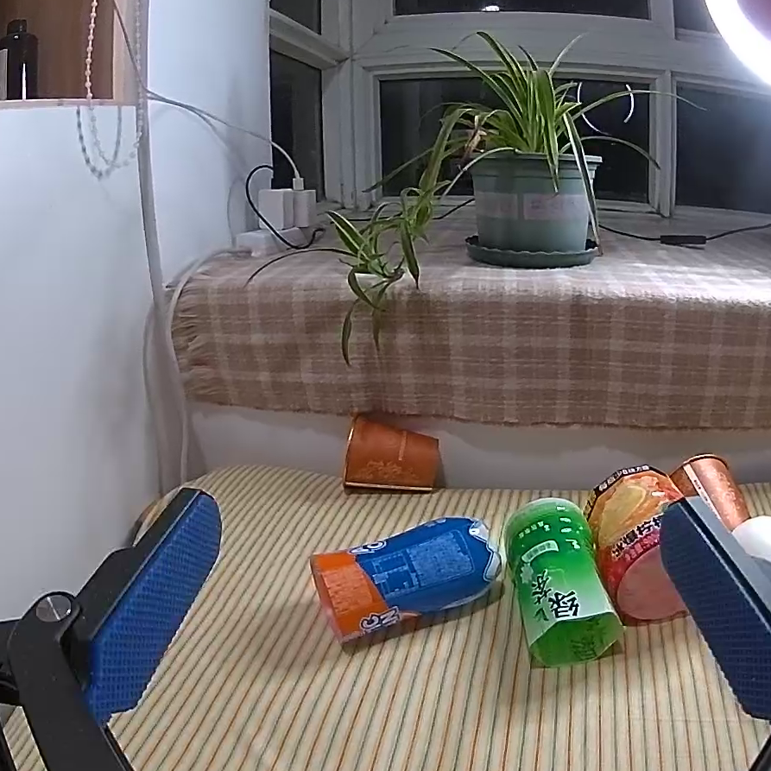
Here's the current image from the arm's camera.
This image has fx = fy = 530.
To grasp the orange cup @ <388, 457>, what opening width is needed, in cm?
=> My estimate is 6.0 cm.
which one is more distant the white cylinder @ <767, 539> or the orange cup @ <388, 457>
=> I think the orange cup.
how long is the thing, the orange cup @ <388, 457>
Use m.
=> Around 0.086 m long.
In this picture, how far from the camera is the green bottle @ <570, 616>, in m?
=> Close to 0.276 m.
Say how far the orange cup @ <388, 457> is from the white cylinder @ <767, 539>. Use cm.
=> It comes to 32.6 cm.
